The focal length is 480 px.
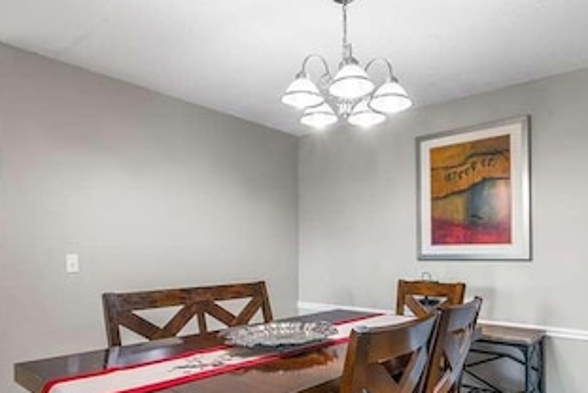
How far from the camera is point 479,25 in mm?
2389

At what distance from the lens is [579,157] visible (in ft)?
9.18

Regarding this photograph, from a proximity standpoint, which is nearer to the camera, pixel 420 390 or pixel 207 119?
pixel 420 390

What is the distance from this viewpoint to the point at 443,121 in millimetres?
3431

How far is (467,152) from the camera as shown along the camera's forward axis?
3.25 m

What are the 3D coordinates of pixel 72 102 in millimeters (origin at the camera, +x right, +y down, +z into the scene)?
(-1282, -523, 2897)

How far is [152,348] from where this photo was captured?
5.71ft

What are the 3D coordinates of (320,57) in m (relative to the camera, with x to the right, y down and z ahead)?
(0.15, -0.74, 2.71)

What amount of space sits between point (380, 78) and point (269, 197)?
5.05 ft

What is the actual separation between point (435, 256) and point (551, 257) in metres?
0.74

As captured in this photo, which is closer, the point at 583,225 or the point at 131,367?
the point at 131,367

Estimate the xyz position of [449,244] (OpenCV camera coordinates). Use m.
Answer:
(1.09, 0.35, 3.27)

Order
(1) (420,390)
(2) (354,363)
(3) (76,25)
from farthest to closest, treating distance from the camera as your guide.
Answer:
(3) (76,25) > (1) (420,390) > (2) (354,363)

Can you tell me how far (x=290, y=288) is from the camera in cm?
419

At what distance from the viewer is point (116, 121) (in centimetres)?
309

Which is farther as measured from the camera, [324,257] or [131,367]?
[324,257]

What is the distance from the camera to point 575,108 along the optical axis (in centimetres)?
285

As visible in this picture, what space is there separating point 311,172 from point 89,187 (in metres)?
1.95

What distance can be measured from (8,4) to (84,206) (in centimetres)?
111

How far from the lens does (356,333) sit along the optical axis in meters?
1.09

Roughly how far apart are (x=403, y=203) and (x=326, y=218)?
0.77 metres

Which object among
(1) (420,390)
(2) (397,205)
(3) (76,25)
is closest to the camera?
(1) (420,390)

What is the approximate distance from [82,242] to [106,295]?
105 centimetres
